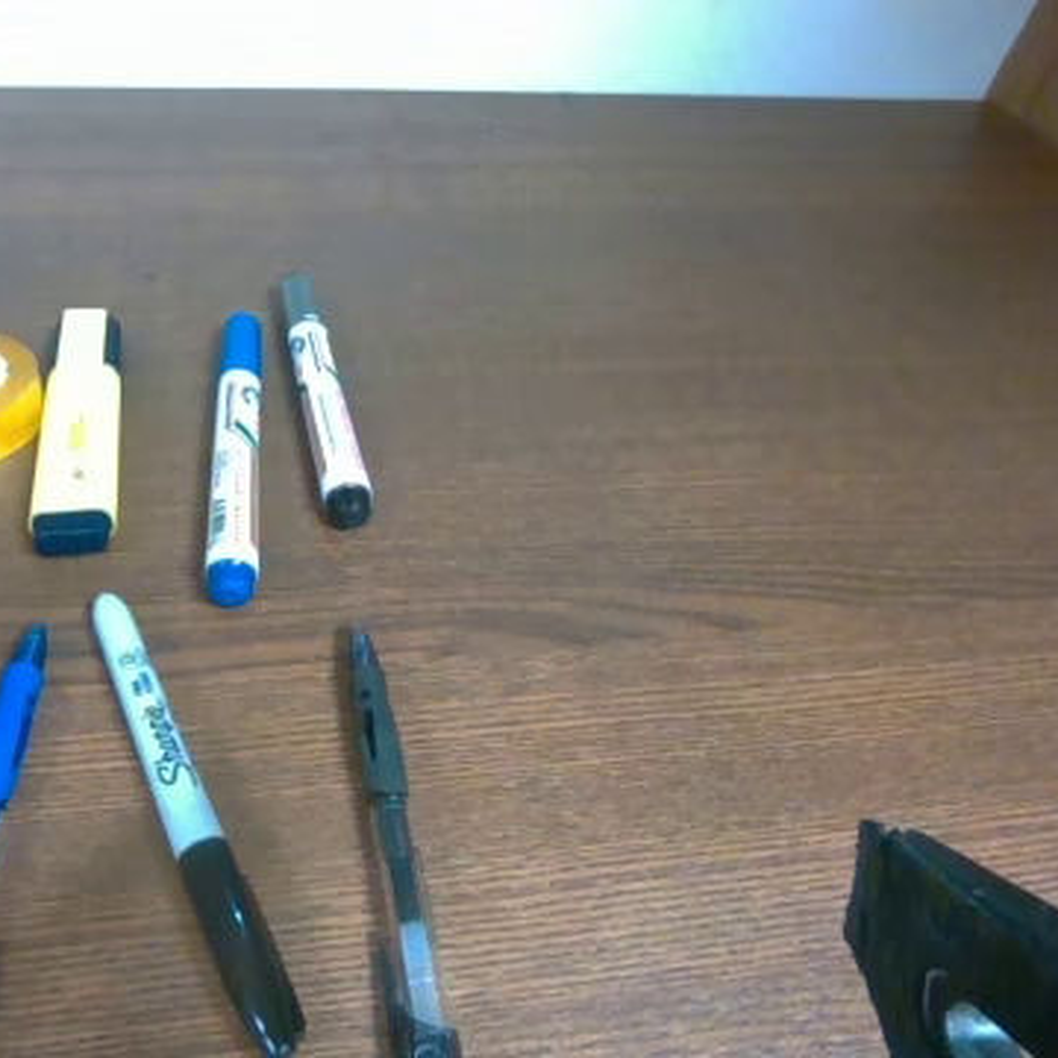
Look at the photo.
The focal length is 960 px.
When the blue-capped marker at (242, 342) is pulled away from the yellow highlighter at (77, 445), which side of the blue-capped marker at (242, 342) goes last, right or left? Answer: left
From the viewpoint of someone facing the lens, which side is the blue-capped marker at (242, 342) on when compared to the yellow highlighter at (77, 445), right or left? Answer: left
